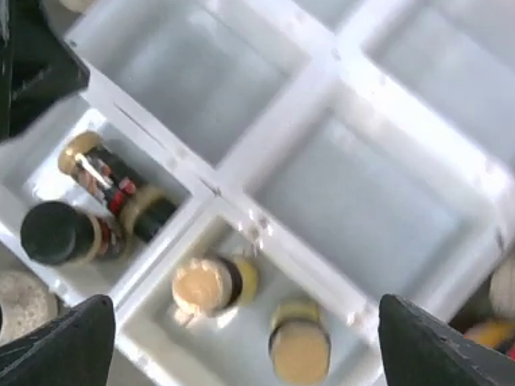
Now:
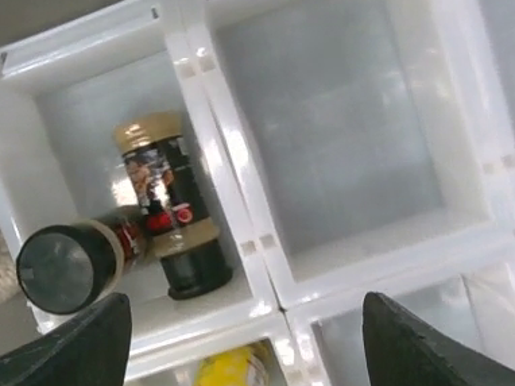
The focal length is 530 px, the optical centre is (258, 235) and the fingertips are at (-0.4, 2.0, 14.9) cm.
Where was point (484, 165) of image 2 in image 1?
[286, 27]
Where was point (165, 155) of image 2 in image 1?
[97, 157]
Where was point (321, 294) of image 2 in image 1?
[238, 166]
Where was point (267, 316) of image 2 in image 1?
[210, 203]
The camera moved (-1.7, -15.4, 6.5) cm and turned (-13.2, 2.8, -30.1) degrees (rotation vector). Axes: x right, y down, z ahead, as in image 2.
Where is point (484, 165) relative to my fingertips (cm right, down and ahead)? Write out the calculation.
Same point in image 1: (286, 27)
Lens distortion: small
Without the rotation = (286, 27) rotated by (13.2, -2.8, 30.1) degrees = (409, -80)
Shift in y = -80 − 165 = -245 px
Pixels from centre = -80 − 235 = -315 px
Depth = (focal length × move down − pixels from centre × move ahead) / shift = (530 × (-15.4) − (-315) × 6.5) / (-245) = (-8162 − (-2047.5)) / (-245) = -6114.5 / (-245) = 25.0 cm
Right of the camera = (x − centre x) × depth / focal length = (484 − 258) × 25.0 / 530 = 10.7 cm
Down from the camera = (y − centre y) × depth / focal length = (165 − 235) × 25.0 / 530 = -3.3 cm
From the fingertips = (right, down, depth) − fingertips = (10.7, -3.3, 25.0) − (-0.4, 2.0, 14.9) = (11.1, -5.3, 10.1) cm
Would closing now pinch that exact spot? no
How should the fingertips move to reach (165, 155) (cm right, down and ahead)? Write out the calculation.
Same point in image 1: (97, 157)
Lens distortion: small
Without the rotation = (97, 157) rotated by (13.2, -2.8, 30.1) degrees = (156, -58)
Shift in y = -58 − 155 = -213 px
Pixels from centre = -58 − 235 = -293 px
Depth = (focal length × move down − pixels from centre × move ahead) / shift = (530 × (-15.4) − (-293) × 6.5) / (-213) = (-8162 − (-1904.5)) / (-213) = -6257.5 / (-213) = 29.4 cm
Right of the camera = (x − centre x) × depth / focal length = (165 − 258) × 29.4 / 530 = -5.2 cm
Down from the camera = (y − centre y) × depth / focal length = (155 − 235) × 29.4 / 530 = -4.4 cm
From the fingertips = (right, down, depth) − fingertips = (-5.2, -4.4, 29.4) − (-0.4, 2.0, 14.9) = (-4.8, -6.4, 14.5) cm
Would closing now pinch that exact spot? no
